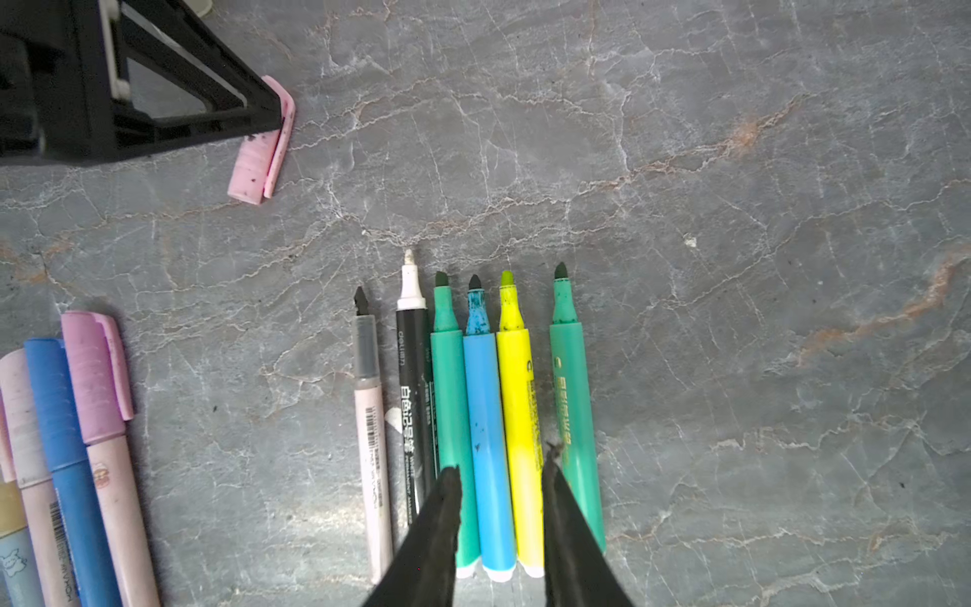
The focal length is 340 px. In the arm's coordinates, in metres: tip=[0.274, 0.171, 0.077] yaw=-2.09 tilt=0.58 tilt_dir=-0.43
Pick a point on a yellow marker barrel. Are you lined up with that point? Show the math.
Yellow marker barrel: at (524, 451)
Where the gripper would land: (501, 432)
Error right in the image ≈ 0.010 m
Error up in the image ≈ -0.008 m
Image right, in the arm's axes = (cos(yaw), sin(yaw)) = (cos(-2.09), sin(-2.09)) = (-0.496, -0.868)
Image up, in the arm's axes = (-sin(yaw), cos(yaw)) = (0.868, -0.496)
Move = error right × image right + error up × image up = 0.010 × (-0.496, -0.868) + (-0.008) × (0.868, -0.496) = (-0.012, -0.005) m
Target = tip + move = (0.274, 0.171) + (-0.012, -0.005) = (0.262, 0.166) m
Length of the move = √((-0.012)² + (-0.005)²) = 0.013 m
Lined up (within 0.02 m)? 0.013 < 0.02, so yes
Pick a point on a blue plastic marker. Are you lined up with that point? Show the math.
Blue plastic marker: at (497, 534)
Where the gripper would land: (501, 432)
Error right in the image ≈ -0.002 m
Error up in the image ≈ -0.039 m
Image right, in the arm's axes = (cos(yaw), sin(yaw)) = (cos(-2.09), sin(-2.09)) = (-0.496, -0.868)
Image up, in the arm's axes = (-sin(yaw), cos(yaw)) = (0.868, -0.496)
Move = error right × image right + error up × image up = -0.002 × (-0.496, -0.868) + (-0.039) × (0.868, -0.496) = (-0.033, 0.021) m
Target = tip + move = (0.274, 0.171) + (-0.033, 0.021) = (0.241, 0.192) m
Length of the move = √((-0.033)² + 0.021²) = 0.039 m
Lined up (within 0.02 m)? 0.039 ≥ 0.02, so no
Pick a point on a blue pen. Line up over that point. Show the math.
Blue pen: at (89, 563)
Where the gripper would land: (501, 432)
Error right in the image ≈ -0.180 m
Error up in the image ≈ -0.053 m
Image right, in the arm's axes = (cos(yaw), sin(yaw)) = (cos(-2.09), sin(-2.09)) = (-0.496, -0.868)
Image up, in the arm's axes = (-sin(yaw), cos(yaw)) = (0.868, -0.496)
Move = error right × image right + error up × image up = -0.180 × (-0.496, -0.868) + (-0.053) × (0.868, -0.496) = (0.043, 0.183) m
Target = tip + move = (0.274, 0.171) + (0.043, 0.183) = (0.317, 0.354) m
Length of the move = √(0.043² + 0.183²) = 0.188 m
Lined up before moving (within 0.02 m)? 0.188 ≥ 0.02, so no
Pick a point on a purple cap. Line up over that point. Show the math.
Purple cap: at (92, 340)
Where the gripper would land: (501, 432)
Error right in the image ≈ -0.188 m
Error up in the image ≈ 0.037 m
Image right, in the arm's axes = (cos(yaw), sin(yaw)) = (cos(-2.09), sin(-2.09)) = (-0.496, -0.868)
Image up, in the arm's axes = (-sin(yaw), cos(yaw)) = (0.868, -0.496)
Move = error right × image right + error up × image up = -0.188 × (-0.496, -0.868) + 0.037 × (0.868, -0.496) = (0.125, 0.145) m
Target = tip + move = (0.274, 0.171) + (0.125, 0.145) = (0.399, 0.316) m
Length of the move = √(0.125² + 0.145²) = 0.191 m
Lined up before moving (within 0.02 m)? 0.191 ≥ 0.02, so no
